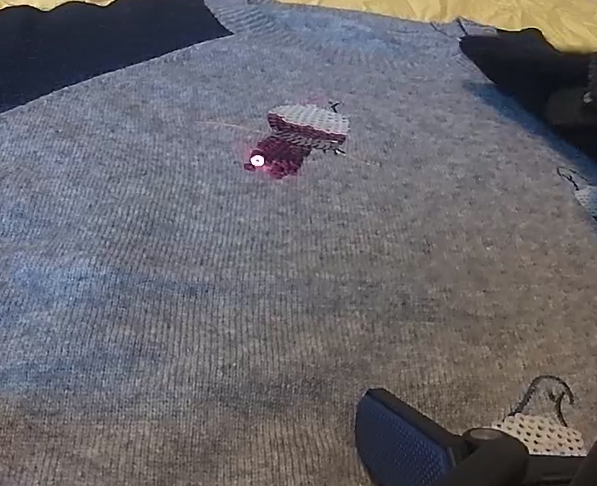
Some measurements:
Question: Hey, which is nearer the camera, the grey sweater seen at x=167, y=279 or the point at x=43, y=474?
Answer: The point at x=43, y=474.

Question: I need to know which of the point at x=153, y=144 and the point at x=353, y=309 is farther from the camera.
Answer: The point at x=153, y=144.

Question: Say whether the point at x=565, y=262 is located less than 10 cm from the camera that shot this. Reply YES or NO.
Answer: NO.

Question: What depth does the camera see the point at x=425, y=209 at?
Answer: 22.2 cm.

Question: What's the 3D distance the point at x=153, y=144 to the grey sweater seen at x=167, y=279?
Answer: 7.3 cm.

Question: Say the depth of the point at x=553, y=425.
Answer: 15.5 cm.

